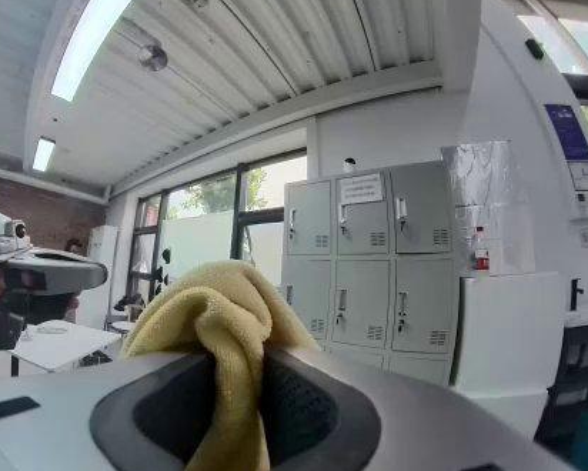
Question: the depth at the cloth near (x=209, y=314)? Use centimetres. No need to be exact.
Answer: 8 centimetres

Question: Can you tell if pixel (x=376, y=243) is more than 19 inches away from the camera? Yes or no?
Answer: Yes

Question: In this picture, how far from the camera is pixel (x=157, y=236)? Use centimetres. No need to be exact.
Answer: 311 centimetres

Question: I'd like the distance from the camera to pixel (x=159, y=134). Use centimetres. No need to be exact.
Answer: 228 centimetres

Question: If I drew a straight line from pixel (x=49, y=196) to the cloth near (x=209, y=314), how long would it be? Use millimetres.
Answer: 5433 millimetres

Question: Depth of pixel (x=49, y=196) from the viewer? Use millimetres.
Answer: 2543 millimetres

